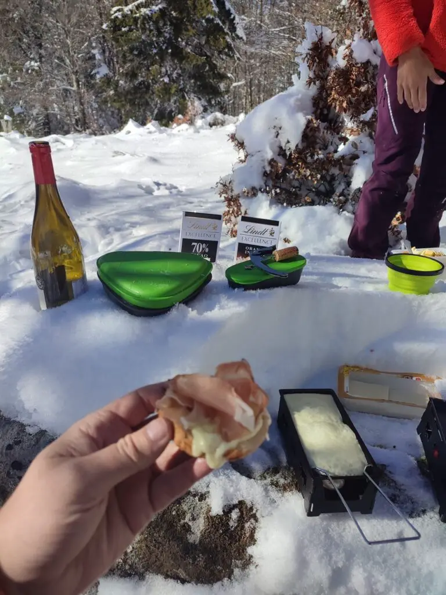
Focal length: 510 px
Compare the depth of the food container with food at pixel (329,457) and the green lidded lunch box at pixel (152,279). Which is farther?
1: the green lidded lunch box 2: the food container with food
=> 1
How far into the scene is the spot at (403,451), counting from the camera?
1: 50.9 inches 2: 27.5 inches
=> 2
Distance of the green glass wine bottle at pixel (54,237) from the lens?
1: 84.2 inches 2: 30.1 inches 3: 59.8 inches 4: 42.4 inches
=> 2
Work out whether the spot at (443,79) or the spot at (36,382) is the more distant one.
1: the spot at (36,382) 2: the spot at (443,79)
=> 2
